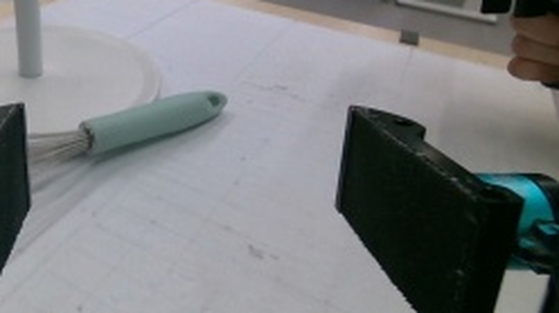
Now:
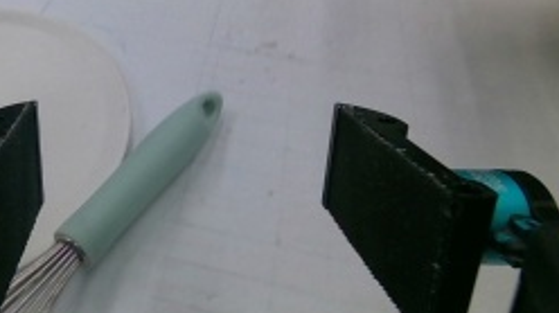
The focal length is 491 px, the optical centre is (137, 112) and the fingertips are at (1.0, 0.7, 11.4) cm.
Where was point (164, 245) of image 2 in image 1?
[151, 165]
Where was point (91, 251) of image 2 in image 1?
[100, 141]
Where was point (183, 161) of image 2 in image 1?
[186, 125]
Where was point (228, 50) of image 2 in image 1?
[247, 84]
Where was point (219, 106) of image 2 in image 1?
[223, 104]
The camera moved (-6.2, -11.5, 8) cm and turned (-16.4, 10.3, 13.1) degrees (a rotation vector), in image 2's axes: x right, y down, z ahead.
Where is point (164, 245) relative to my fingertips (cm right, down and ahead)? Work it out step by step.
Same point in image 1: (151, 165)
Lens distortion: small
Corrected for the turn = (151, 165) rotated by (16.4, -10.3, -13.1) degrees = (58, 30)
Parallax in y = 30 − 245 = -215 px
Pixels from centre = 30 − 112 = -82 px
Depth = (focal length × move down − pixels from centre × move ahead) ÷ parallax = (491 × (-11.5) − (-82) × 8) ÷ (-215) = (-5646.5 − (-656)) ÷ (-215) = -4990.5 ÷ (-215) = 23.2 cm
Right of the camera = (x − centre x) × depth ÷ focal length = (164 − 137) × 23.2 ÷ 491 = 1.3 cm
Down from the camera = (y − centre y) × depth ÷ focal length = (245 − 112) × 23.2 ÷ 491 = 6.3 cm
From the fingertips = (right, down, depth) − fingertips = (1.3, 6.3, 23.2) − (1.0, 0.7, 11.4) = (0.3, 5.6, 11.8) cm
Would closing now pinch that exact spot? no
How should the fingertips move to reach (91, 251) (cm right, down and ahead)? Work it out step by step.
Same point in image 1: (100, 141)
Lens distortion: small
Corrected for the turn = (100, 141) rotated by (16.4, -10.3, -13.1) degrees = (-1, 17)
Parallax in y = 17 − 251 = -234 px
Pixels from centre = 17 − 112 = -95 px
Depth = (focal length × move down − pixels from centre × move ahead) ÷ parallax = (491 × (-11.5) − (-95) × 8) ÷ (-234) = (-5646.5 − (-760)) ÷ (-234) = -4886.5 ÷ (-234) = 20.9 cm
Right of the camera = (x − centre x) × depth ÷ focal length = (91 − 137) × 20.9 ÷ 491 = -2.0 cm
Down from the camera = (y − centre y) × depth ÷ focal length = (251 − 112) × 20.9 ÷ 491 = 5.9 cm
From the fingertips = (right, down, depth) − fingertips = (-2.0, 5.9, 20.9) − (1.0, 0.7, 11.4) = (-3.0, 5.2, 9.5) cm
Would closing now pinch that exact spot? no
